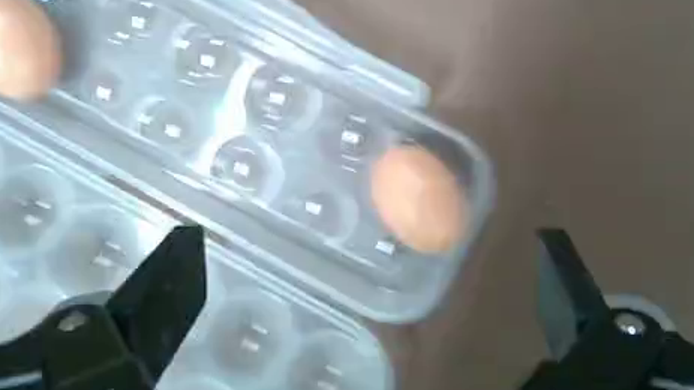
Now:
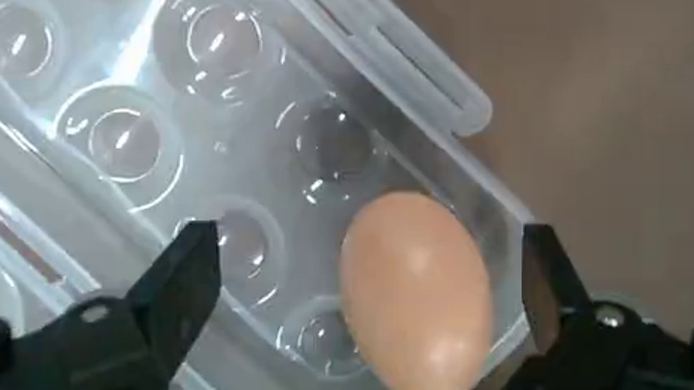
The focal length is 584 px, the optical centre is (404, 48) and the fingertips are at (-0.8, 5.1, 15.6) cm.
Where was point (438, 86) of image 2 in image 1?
[395, 84]
